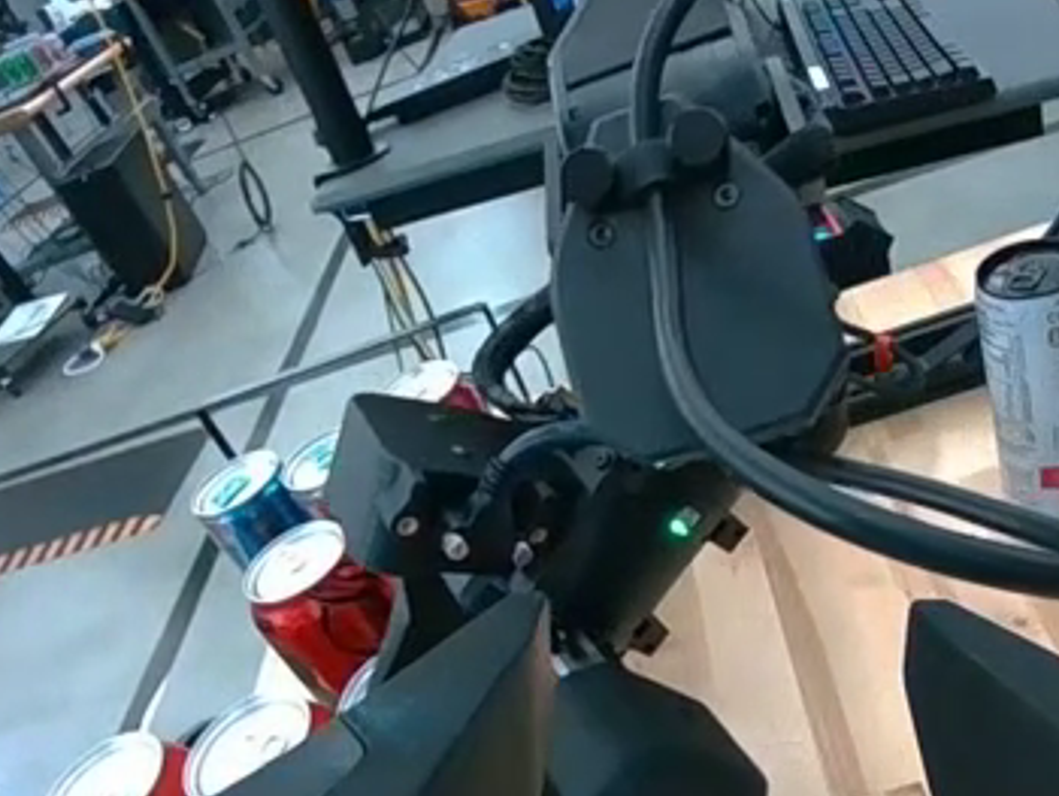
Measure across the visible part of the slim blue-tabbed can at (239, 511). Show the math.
True size ~ 4.7 cm
Edges: (211, 533), (284, 479)
Size in the image = sqrt((284 - 211)**2 + (533 - 479)**2) = 91 px
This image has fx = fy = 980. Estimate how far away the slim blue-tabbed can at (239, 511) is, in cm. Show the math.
Depth = focal length * true size / size in the image = 980 * 4.7 / 91 = 50.6 cm
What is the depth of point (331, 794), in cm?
6.3
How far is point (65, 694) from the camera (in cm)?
221.4
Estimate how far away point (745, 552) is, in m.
0.622
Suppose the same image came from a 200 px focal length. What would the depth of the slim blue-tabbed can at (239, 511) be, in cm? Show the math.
Depth = focal length * true size / size in the image = 200 * 4.7 / 91 = 10.3 cm
